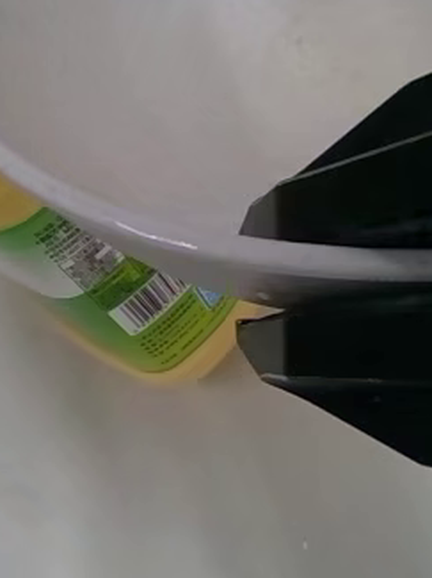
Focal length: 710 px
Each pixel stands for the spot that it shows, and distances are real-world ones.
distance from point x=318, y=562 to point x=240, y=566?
2.5 centimeters
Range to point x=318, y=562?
21.2 centimeters
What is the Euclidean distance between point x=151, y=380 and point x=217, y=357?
3.0 centimeters
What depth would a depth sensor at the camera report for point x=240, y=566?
21.9 centimeters
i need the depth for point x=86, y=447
25.8 centimeters
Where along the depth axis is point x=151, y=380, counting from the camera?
25.8 centimeters
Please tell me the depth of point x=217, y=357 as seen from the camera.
24.4 centimeters
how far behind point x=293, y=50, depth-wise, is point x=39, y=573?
9.9 centimeters
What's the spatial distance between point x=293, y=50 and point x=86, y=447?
16.9 centimeters
